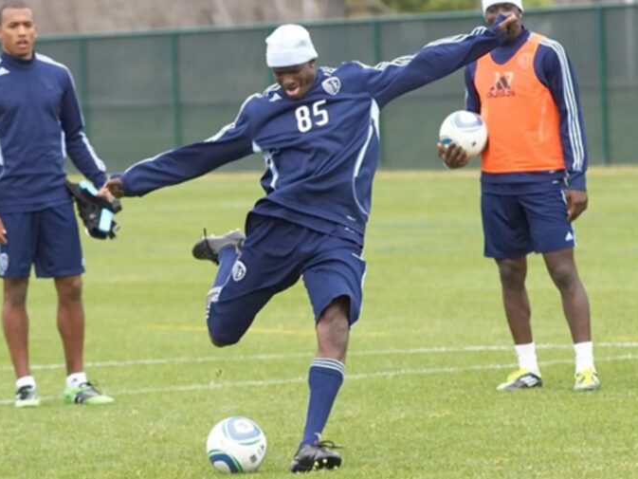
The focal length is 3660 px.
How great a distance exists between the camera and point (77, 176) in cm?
7951

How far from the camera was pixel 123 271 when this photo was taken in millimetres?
41972

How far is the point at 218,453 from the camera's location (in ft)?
58.4

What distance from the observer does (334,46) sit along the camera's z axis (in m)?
78.7

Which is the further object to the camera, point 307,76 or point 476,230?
point 476,230

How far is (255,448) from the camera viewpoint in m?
17.8

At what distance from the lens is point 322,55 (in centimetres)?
7894

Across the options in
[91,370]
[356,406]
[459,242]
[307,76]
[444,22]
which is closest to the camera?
[307,76]

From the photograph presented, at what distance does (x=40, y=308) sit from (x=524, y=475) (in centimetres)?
1911

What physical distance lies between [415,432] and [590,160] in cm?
5228

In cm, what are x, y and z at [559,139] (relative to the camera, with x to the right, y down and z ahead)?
(149, -62, 2259)

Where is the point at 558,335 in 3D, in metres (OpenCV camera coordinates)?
(1.85, 0.74, 28.25)

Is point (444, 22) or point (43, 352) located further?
point (444, 22)

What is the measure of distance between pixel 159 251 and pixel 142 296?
9763 millimetres

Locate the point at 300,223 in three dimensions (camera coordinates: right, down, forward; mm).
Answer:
(-92, -82, 18594)

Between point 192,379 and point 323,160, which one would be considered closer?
point 323,160

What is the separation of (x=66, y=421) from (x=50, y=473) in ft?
12.0

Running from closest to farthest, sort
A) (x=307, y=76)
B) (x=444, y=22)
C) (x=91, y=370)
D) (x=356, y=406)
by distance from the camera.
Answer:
1. (x=307, y=76)
2. (x=356, y=406)
3. (x=91, y=370)
4. (x=444, y=22)

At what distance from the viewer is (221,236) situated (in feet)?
67.9

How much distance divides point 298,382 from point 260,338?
5435 millimetres

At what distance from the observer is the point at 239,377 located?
83.1 feet

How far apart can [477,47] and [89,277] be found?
71.2ft

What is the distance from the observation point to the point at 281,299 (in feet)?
117
